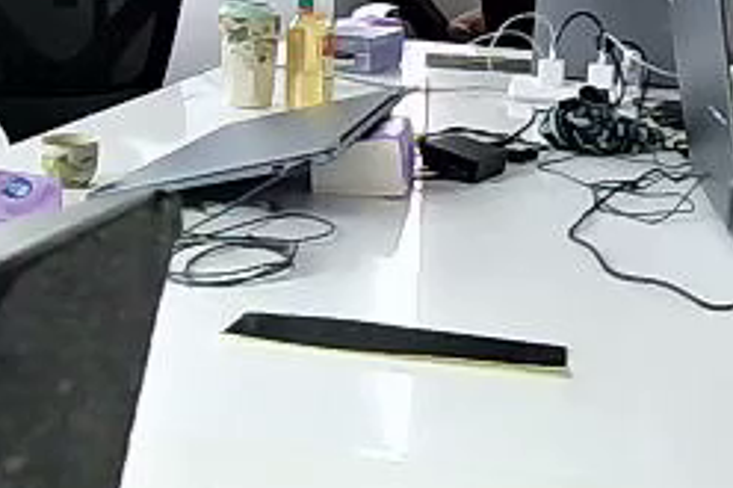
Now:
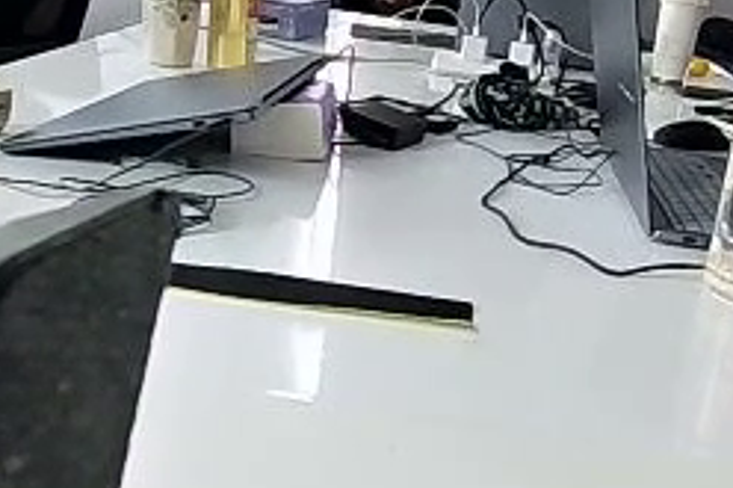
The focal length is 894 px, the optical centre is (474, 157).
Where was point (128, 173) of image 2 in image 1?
[213, 220]
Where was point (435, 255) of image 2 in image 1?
[523, 294]
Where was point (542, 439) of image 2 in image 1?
out of view
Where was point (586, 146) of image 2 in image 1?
[675, 169]
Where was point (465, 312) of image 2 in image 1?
[558, 356]
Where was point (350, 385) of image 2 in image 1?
[435, 438]
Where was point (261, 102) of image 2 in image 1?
[340, 141]
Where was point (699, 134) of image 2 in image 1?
out of view
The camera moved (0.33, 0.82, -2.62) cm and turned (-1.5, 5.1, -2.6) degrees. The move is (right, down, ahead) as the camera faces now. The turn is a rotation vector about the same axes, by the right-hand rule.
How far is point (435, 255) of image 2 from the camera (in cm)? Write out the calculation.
Match in image 1: (523, 294)
Lens distortion: small
Without the rotation = (523, 294) rotated by (1.5, -5.1, 2.6) degrees = (438, 270)
Disparity in y = 270 − 255 = 15 px
Pixels from centre = 270 − 157 = 113 px
Depth = (focal length × move down − pixels from centre × move ahead) / disparity = (894 × 0.82 − 113 × (-2.62)) / 15 = (733.08 − (-296.06)) / 15 = 1029.14 / 15 = 68.6 cm
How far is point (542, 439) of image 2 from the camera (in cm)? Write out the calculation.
Match in image 1: out of view, so can't triangulate
Estimated depth ≈ 47.0 cm
